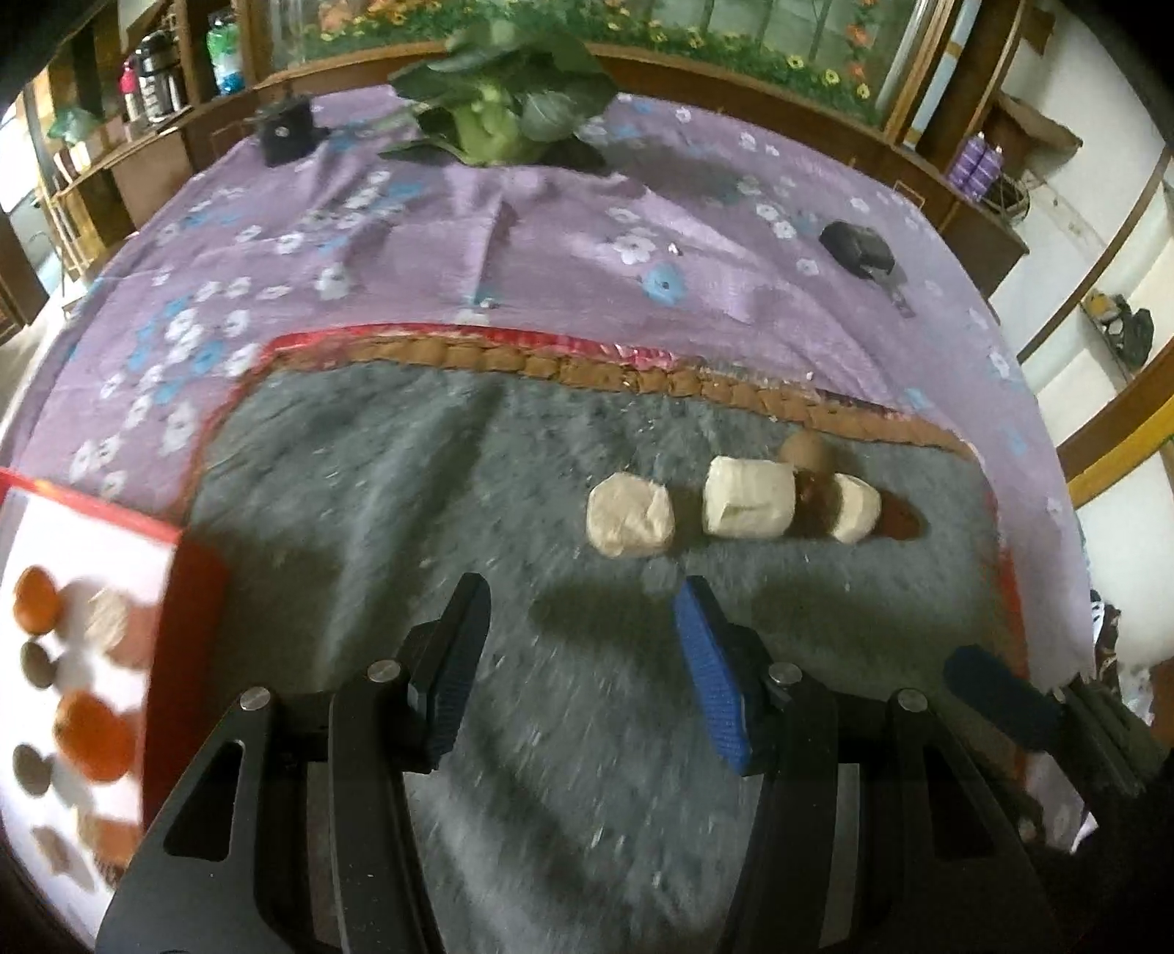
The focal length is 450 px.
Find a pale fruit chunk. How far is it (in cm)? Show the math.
Position in the image: (629, 511)
Opposite edges: (587, 514), (673, 514)
Size in pixels = 673 - 587 = 86 px
True size: about 2.7 cm
Depth = focal length * true size / size in pixels = 450 * 2.7 / 86 = 14.1 cm
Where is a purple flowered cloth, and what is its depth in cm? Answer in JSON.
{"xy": [695, 249], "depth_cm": 21.5}
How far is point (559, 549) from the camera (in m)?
0.144
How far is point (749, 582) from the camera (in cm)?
14.7
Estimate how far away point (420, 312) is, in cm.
18.4
